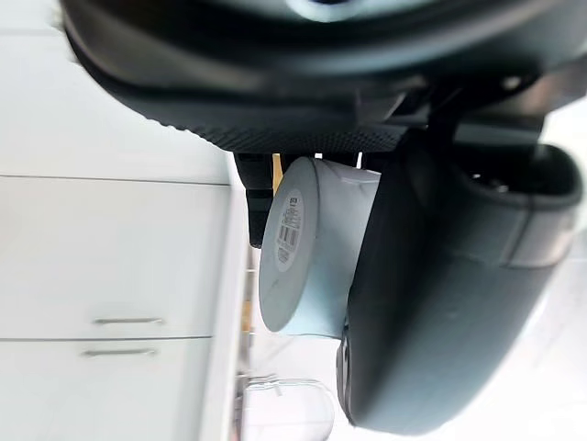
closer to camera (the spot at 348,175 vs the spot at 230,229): the spot at 348,175
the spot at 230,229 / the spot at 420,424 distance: 25.6 in
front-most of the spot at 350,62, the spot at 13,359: the spot at 350,62
